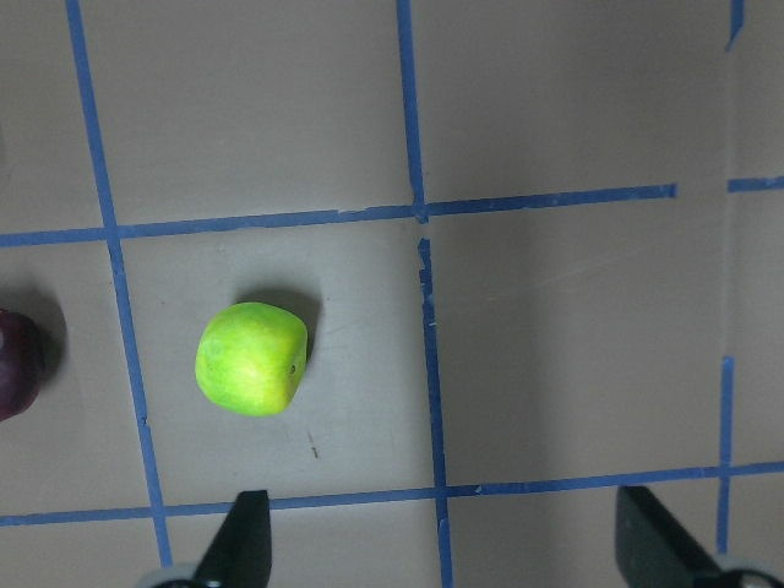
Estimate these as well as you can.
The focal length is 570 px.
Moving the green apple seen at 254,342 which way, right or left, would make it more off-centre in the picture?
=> left
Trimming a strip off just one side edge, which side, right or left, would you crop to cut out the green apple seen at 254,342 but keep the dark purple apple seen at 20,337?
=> right
